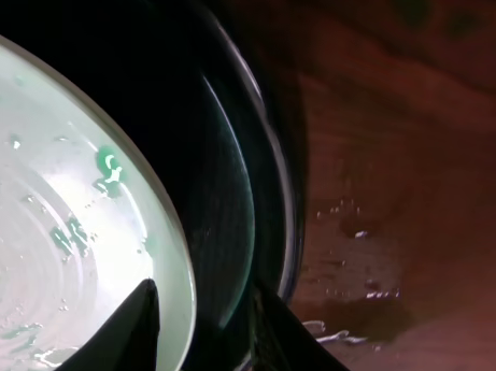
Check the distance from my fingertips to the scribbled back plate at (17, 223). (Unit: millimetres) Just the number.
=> 67
